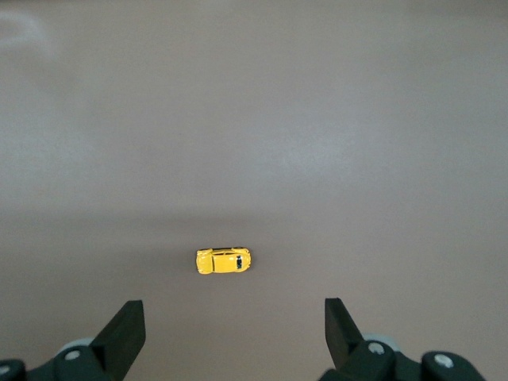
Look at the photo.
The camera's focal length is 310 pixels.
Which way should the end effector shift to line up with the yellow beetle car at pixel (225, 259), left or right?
Left.
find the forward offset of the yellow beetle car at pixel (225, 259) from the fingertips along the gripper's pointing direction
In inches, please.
Approx. 16 inches.
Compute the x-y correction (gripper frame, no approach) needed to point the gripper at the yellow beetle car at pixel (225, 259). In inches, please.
Left: 2 inches, down: 5 inches.
